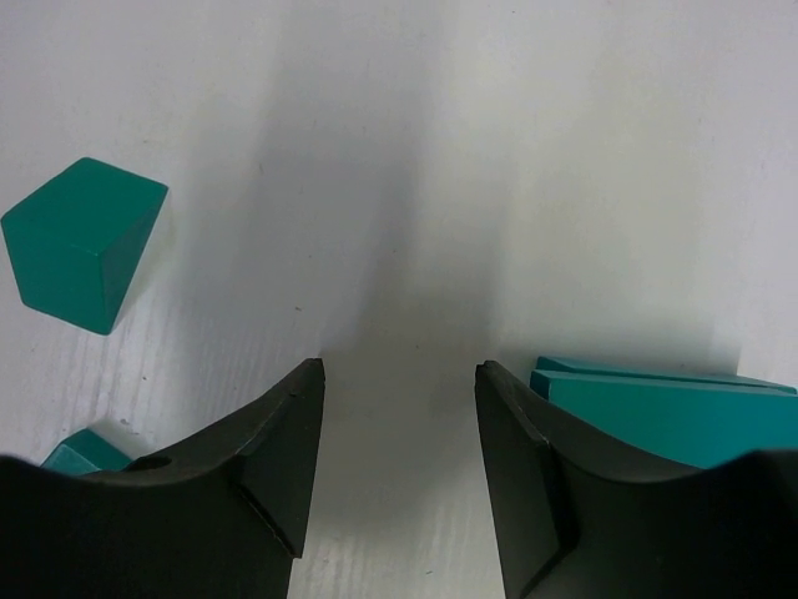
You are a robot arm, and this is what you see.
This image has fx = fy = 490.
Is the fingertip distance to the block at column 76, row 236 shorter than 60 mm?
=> No
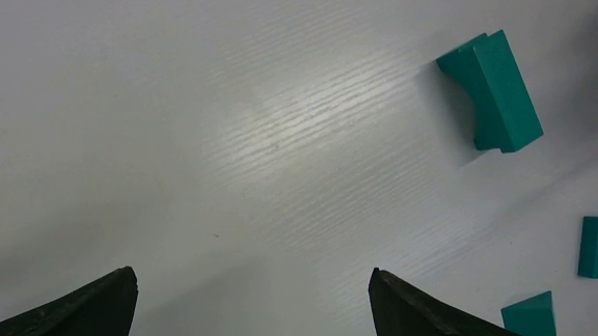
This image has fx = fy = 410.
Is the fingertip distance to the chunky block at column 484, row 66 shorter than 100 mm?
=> No
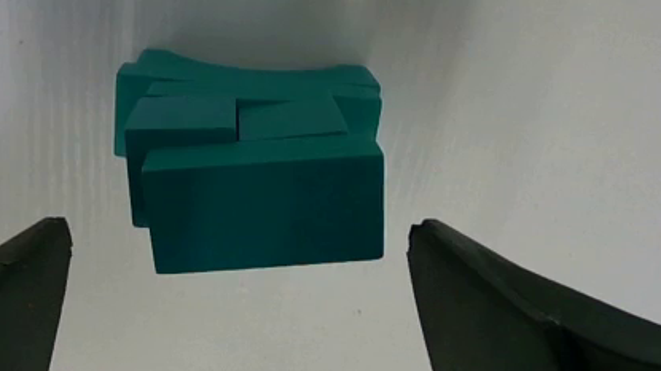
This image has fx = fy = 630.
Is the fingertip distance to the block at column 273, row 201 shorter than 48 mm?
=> Yes
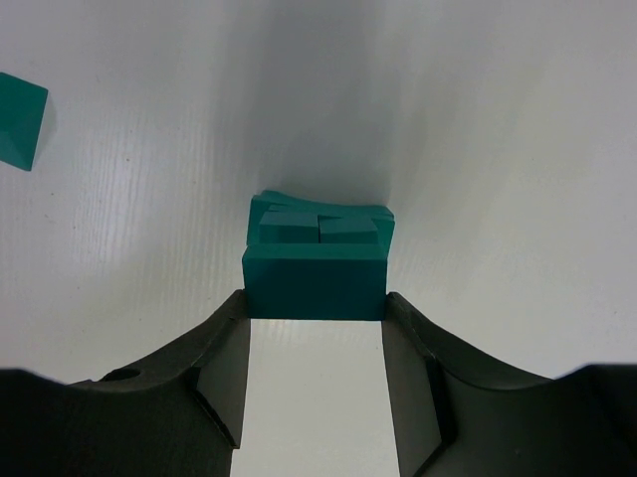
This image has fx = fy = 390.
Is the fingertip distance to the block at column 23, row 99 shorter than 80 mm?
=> No
